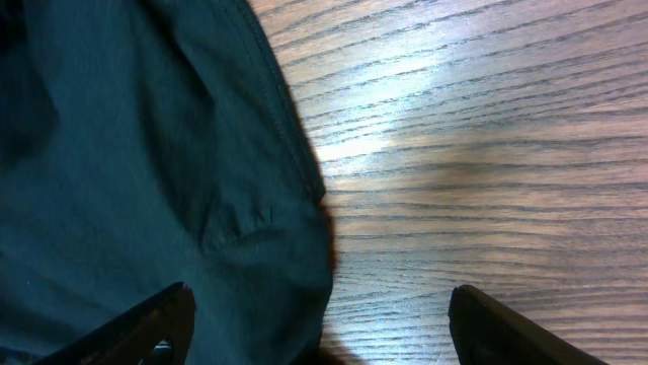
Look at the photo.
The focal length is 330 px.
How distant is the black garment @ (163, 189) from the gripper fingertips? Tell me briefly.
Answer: The gap from the gripper tips to the black garment @ (163, 189) is around 12.1 cm.
